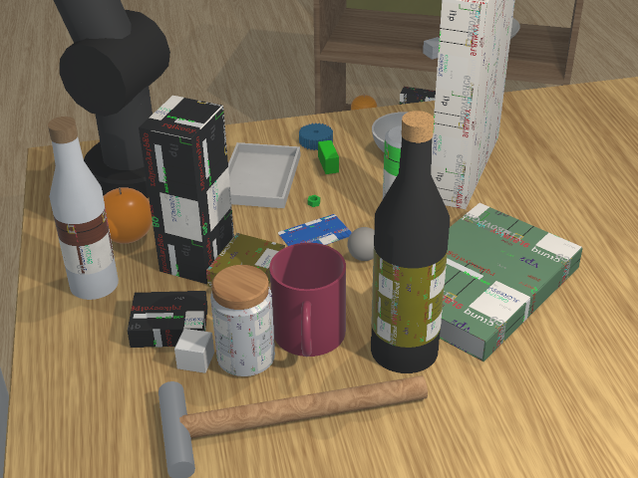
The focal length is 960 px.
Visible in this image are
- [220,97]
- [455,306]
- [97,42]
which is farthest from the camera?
[220,97]

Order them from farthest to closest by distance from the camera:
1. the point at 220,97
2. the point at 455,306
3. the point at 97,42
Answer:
the point at 220,97 > the point at 97,42 > the point at 455,306

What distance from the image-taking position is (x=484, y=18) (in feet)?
3.705

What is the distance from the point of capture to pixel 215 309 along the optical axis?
3.295ft

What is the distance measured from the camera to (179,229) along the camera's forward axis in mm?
1142

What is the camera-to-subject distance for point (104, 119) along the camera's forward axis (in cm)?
127.9

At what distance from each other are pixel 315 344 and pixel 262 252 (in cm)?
16.9

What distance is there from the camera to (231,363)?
104.0 centimetres

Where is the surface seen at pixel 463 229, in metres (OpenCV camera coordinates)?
(0.181, -0.012, 1.212)

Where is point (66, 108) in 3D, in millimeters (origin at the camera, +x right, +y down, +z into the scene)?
(-745, -387, 2804)

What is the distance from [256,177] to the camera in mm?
1362

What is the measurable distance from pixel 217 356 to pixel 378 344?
0.177m

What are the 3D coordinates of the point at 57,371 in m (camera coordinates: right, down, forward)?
(-0.293, 0.149, 1.064)

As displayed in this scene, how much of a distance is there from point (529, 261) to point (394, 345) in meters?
0.230

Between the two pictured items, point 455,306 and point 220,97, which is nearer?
point 455,306

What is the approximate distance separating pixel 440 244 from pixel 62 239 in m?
0.449

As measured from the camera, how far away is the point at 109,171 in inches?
52.02

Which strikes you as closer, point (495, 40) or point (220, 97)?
point (495, 40)

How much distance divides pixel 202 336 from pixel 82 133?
1760 mm

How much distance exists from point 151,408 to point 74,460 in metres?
0.098

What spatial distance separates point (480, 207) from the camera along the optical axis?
1249 mm

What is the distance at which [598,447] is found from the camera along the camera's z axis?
38.34 inches
